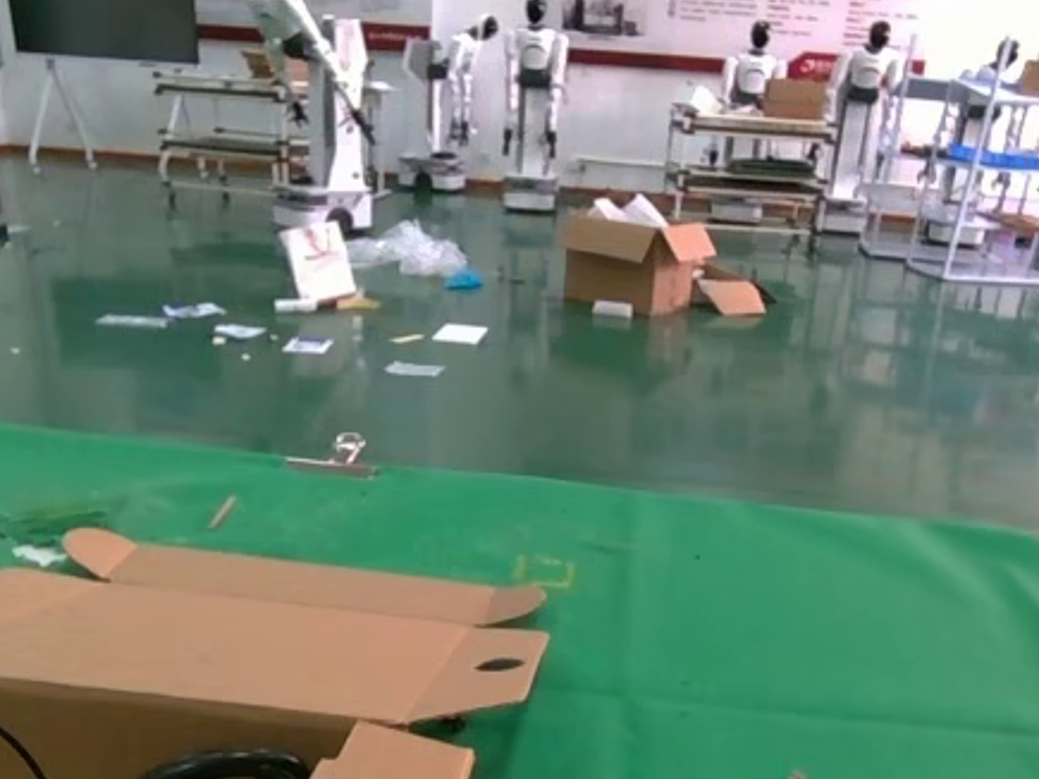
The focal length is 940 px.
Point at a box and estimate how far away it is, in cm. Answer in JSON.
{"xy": [638, 264], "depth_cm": 404.0}
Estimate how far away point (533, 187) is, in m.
5.859
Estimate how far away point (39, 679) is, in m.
0.396
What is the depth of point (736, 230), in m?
5.876
